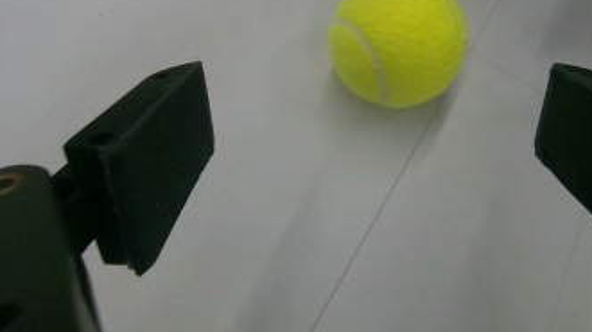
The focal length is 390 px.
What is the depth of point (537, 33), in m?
0.256
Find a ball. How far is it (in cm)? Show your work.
Pixel: (399, 38)
Edge pixels: (336, 18), (462, 60)
Span in pixels = sqrt((462 - 336)**2 + (60 - 18)**2) = 133 px
Real span ~ 6.1 cm
Distance = focal length * real span / span in pixels = 390 * 6.1 / 133 = 17.9 cm
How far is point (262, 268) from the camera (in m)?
0.170
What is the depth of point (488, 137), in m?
0.216
